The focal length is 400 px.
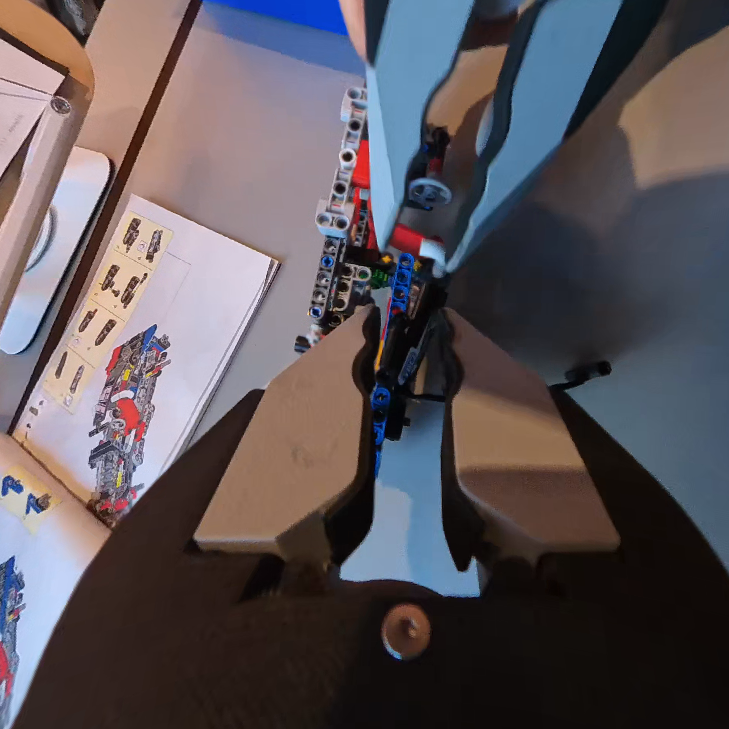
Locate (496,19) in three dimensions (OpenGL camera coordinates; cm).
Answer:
(5.1, 13.3, -14.6)

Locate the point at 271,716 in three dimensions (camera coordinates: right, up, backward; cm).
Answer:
(-0.9, -3.7, -4.6)

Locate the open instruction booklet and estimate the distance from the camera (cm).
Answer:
(164,337), 36.4 cm

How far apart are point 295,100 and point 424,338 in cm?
29.4

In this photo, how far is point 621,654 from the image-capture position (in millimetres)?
46

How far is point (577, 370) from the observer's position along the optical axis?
0.706ft

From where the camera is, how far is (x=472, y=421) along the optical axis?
84mm

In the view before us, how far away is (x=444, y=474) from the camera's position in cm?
7.6

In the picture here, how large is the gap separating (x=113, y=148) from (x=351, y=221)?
409mm

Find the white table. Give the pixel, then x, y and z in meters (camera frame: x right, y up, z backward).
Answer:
[710,337], at (0.183, 0.014, -0.192)

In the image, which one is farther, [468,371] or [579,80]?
[579,80]

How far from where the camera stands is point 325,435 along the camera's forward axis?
85mm

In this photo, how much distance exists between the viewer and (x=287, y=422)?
89 millimetres

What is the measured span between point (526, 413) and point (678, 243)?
201 mm

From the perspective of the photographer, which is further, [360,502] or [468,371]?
[468,371]

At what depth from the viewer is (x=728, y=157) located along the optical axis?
0.653ft

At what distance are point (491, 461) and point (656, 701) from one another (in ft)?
0.127

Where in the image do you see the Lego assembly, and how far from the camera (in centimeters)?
[346,201], 18.0 centimeters

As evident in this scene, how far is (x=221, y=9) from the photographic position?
41.7cm
